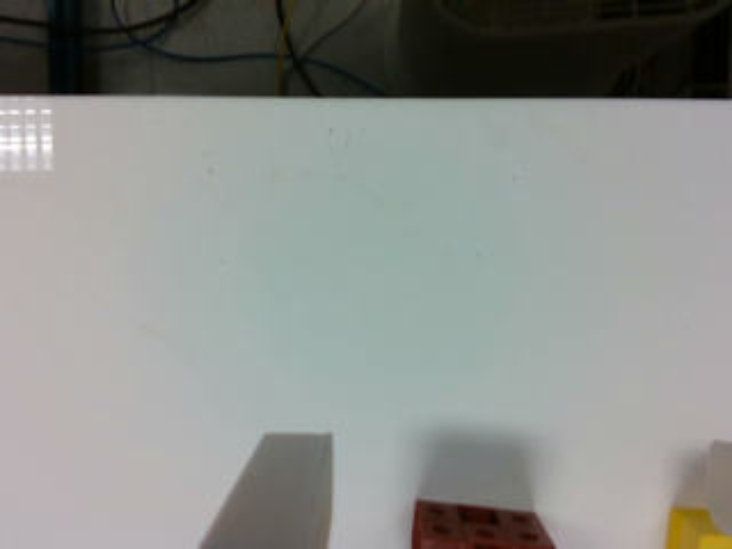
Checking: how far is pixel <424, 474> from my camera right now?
Around 0.333 m.
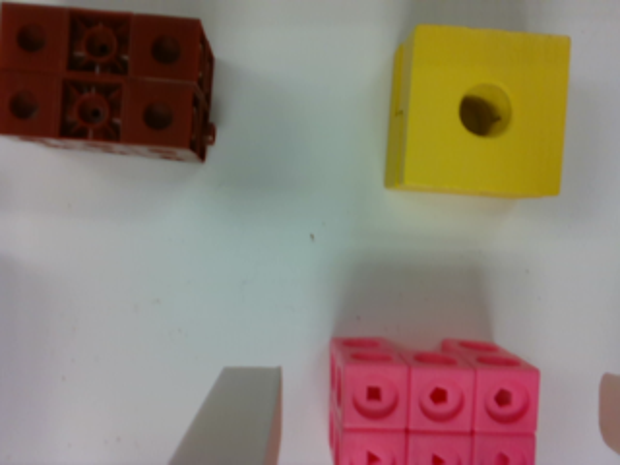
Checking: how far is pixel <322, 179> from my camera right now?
Around 0.213 m.
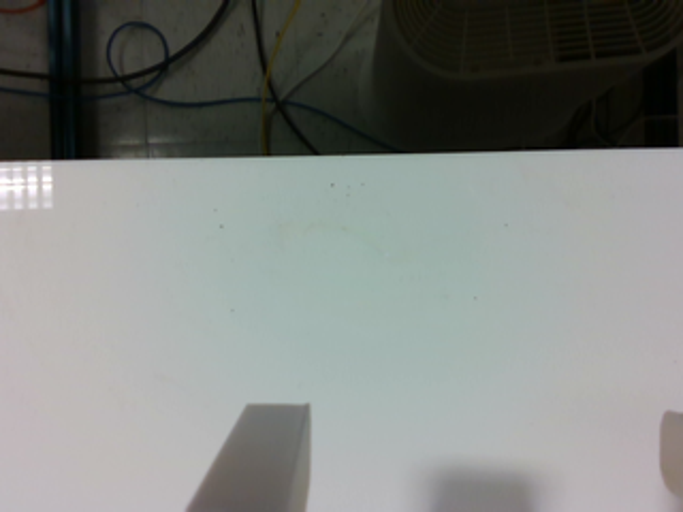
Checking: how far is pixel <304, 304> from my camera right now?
Around 0.320 m.
